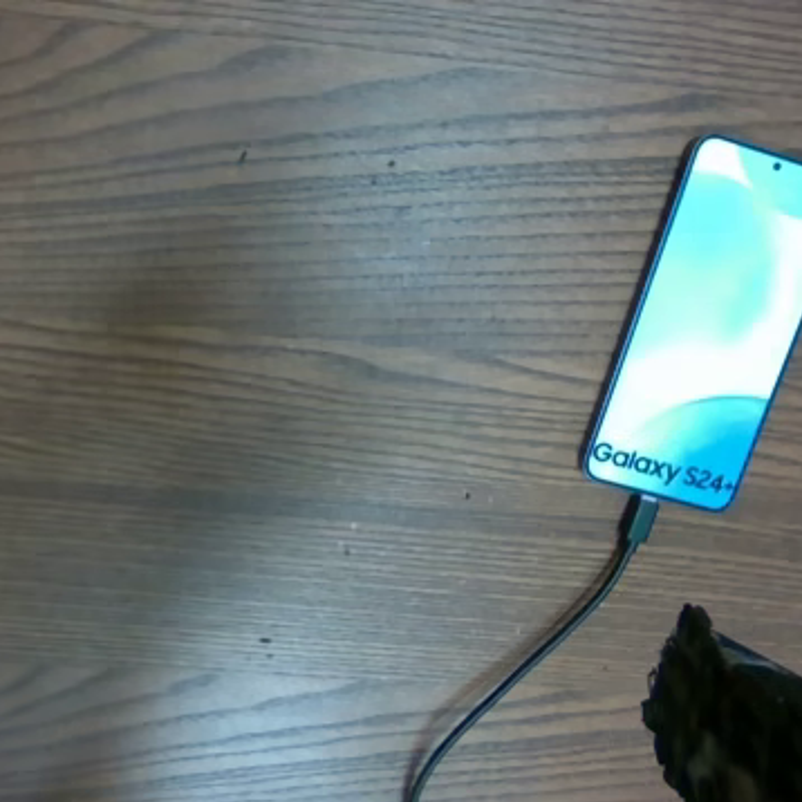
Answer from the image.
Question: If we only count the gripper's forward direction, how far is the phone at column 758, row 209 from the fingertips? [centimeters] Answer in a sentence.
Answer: The approach-axis offset between the TCP and the phone at column 758, row 209 is 24.7 cm.

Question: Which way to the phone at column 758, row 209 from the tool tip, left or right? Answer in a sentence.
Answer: From the hand's current position, the phone at column 758, row 209 is to the right.

